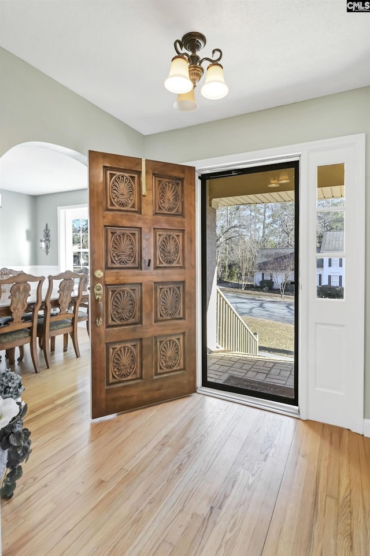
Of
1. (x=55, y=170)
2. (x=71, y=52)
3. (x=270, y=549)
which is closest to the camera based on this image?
(x=270, y=549)

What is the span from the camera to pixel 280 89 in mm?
2291

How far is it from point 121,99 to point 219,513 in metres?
2.88

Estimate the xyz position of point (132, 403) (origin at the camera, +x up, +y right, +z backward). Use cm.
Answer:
(-107, -44, -258)

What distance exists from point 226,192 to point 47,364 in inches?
113

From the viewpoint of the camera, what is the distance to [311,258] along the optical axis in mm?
2428

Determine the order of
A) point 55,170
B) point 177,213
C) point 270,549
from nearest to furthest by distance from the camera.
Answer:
point 270,549 < point 177,213 < point 55,170

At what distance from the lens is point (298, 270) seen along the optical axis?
2602mm

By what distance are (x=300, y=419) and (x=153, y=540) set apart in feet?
5.04

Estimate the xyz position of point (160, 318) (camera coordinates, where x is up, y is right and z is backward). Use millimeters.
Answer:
(-361, -221, -2732)

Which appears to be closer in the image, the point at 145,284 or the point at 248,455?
the point at 248,455

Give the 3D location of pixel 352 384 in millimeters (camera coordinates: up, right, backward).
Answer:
(-810, 1278, -2320)

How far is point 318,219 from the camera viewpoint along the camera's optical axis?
2398mm

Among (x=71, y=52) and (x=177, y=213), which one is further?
(x=177, y=213)

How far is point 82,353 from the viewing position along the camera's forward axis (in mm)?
4199

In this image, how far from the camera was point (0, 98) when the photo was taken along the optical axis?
190cm

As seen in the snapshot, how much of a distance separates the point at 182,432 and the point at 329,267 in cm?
169

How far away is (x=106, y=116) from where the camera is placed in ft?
8.82

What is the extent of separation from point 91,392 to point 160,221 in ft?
5.02

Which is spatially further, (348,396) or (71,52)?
(348,396)

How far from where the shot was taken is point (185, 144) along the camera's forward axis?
9.70 ft

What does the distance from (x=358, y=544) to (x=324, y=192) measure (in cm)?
215

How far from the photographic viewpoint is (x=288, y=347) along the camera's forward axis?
3.30 meters
